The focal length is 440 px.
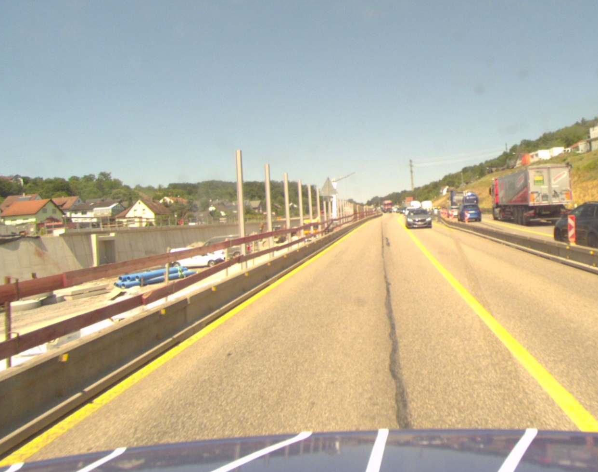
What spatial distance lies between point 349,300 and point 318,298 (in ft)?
2.29

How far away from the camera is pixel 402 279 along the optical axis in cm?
998

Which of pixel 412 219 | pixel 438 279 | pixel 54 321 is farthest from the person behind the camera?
pixel 412 219

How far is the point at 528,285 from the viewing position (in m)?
8.17

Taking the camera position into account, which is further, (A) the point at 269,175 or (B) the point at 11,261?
(B) the point at 11,261

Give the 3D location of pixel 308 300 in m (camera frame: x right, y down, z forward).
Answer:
(0.30, 1.20, 8.48)

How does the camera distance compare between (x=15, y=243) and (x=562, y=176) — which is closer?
(x=562, y=176)

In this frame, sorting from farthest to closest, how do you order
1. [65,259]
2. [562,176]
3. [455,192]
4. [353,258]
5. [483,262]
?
[455,192], [65,259], [562,176], [353,258], [483,262]

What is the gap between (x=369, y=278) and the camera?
34.3ft

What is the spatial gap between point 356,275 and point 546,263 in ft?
16.7

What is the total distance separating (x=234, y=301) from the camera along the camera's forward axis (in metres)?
7.98

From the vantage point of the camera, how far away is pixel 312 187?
40.2 meters

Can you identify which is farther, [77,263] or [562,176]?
[77,263]

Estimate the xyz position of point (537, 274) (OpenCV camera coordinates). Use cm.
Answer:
(551, 91, 923)

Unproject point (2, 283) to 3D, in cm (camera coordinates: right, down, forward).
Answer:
(-2008, 322, 3603)

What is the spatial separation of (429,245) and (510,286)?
9.47 m

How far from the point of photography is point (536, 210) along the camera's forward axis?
2414 centimetres

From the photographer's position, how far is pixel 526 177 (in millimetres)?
24532

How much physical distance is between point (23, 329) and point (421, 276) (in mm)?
16086

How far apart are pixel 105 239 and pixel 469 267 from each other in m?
42.4

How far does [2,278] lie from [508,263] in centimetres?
3614

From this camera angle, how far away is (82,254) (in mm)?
44534

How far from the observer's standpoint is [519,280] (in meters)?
8.64
